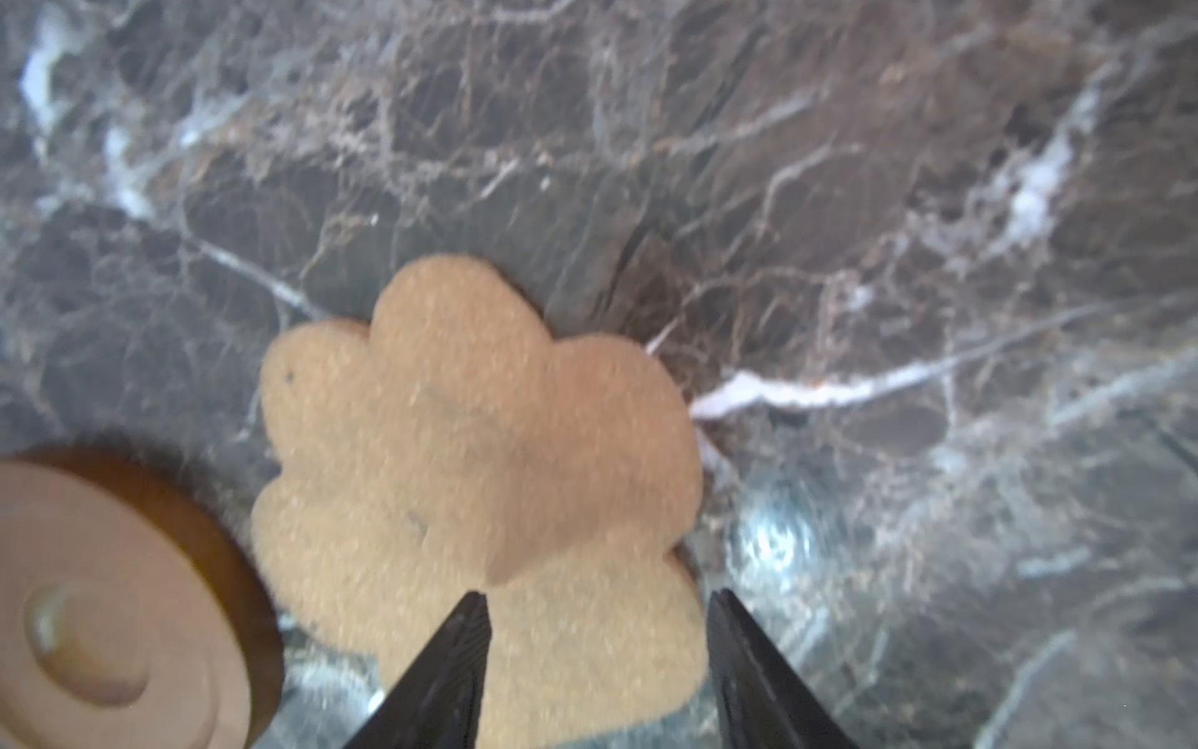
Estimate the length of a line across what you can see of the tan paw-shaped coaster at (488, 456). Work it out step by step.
Real span ≈ 11.2 cm
Edge pixels: (254, 507), (699, 495)
Span in the image = √((699 - 254)² + (507 - 495)²) = 445 px
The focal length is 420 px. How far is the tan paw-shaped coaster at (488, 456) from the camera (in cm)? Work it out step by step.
Distance = focal length · real span / span in the image = 420 · 11.2 / 445 = 10.6 cm
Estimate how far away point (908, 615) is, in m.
0.10
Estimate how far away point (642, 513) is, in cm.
9.7
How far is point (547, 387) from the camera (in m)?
0.09
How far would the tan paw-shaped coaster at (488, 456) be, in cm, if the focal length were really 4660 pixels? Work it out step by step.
Distance = focal length · real span / span in the image = 4660 · 11.2 / 445 = 117.3 cm
